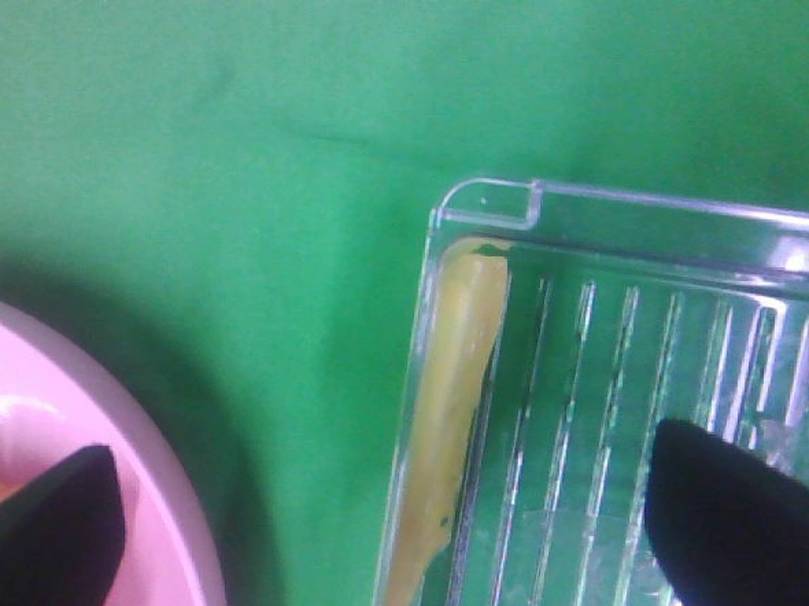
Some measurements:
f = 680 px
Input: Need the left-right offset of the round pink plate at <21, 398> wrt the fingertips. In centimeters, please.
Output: For the fingers to line up with the round pink plate at <21, 398>, the hand should shift 10.6 cm left.
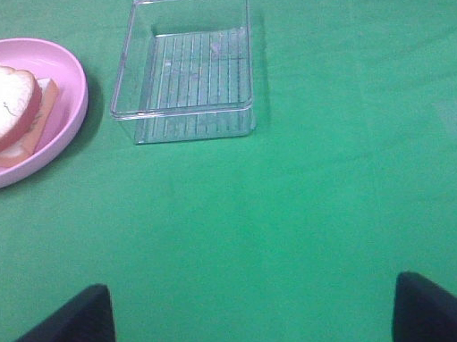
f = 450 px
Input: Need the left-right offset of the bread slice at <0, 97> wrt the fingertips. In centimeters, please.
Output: For the fingers to line up with the bread slice at <0, 97>, the hand should shift 23.4 cm left.
